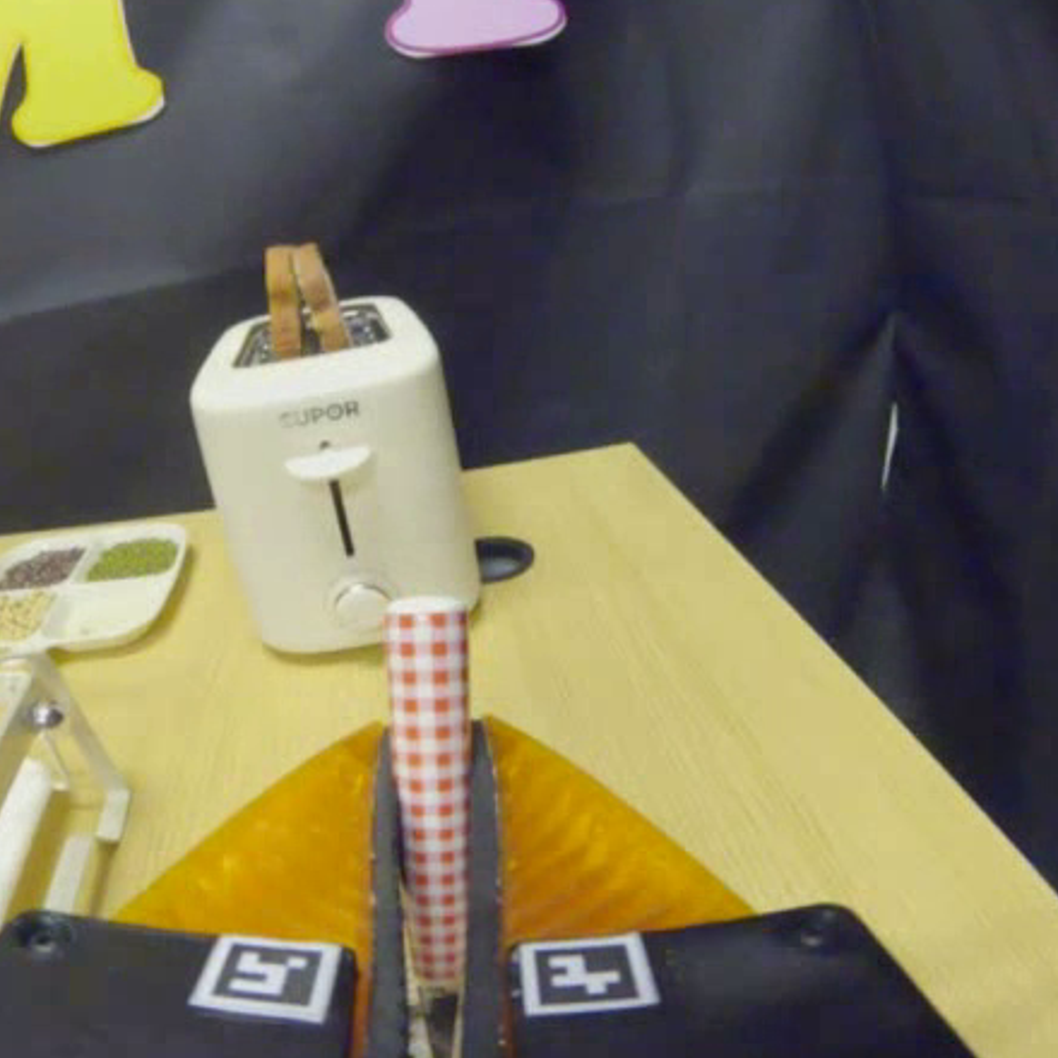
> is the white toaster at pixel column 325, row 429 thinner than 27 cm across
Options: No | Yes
Yes
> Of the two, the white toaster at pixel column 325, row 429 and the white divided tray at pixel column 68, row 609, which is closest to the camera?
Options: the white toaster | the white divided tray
the white toaster
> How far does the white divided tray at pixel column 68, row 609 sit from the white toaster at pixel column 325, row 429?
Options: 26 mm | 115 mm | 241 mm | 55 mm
241 mm
